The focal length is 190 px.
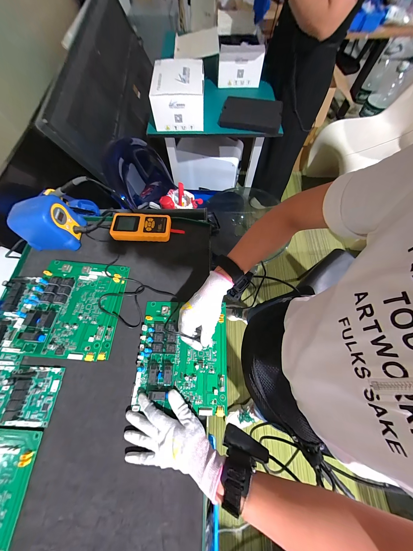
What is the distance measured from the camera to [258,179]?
121.2 cm

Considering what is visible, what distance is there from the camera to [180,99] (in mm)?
697

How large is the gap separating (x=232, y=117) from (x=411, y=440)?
105.4 cm

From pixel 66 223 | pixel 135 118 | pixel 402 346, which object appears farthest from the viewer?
pixel 135 118

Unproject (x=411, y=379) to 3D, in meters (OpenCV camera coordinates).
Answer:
(0.163, 0.083, 0.150)

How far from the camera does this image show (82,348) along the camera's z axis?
1.154 ft

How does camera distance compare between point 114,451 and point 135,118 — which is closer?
point 114,451

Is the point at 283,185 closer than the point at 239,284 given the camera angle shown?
No

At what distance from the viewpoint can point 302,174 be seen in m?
1.595

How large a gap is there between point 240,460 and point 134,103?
159.2cm

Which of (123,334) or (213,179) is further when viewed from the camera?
(213,179)

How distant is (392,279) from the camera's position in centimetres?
17.3

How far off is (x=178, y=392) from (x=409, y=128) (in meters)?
1.901

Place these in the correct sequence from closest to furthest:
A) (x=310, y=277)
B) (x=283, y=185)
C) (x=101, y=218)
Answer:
(x=101, y=218) < (x=310, y=277) < (x=283, y=185)

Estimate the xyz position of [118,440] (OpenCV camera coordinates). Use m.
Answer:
(-0.151, 0.285, 0.324)

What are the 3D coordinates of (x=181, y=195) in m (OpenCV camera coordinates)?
(-0.124, -0.394, 0.920)

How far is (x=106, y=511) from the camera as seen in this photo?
0.288 meters

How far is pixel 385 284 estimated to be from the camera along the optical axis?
177 millimetres

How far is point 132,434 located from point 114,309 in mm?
228

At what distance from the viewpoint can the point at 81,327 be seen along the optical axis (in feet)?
1.215

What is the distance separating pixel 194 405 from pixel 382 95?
2598 millimetres

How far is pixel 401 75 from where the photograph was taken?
4.738 ft

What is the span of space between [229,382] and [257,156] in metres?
1.261
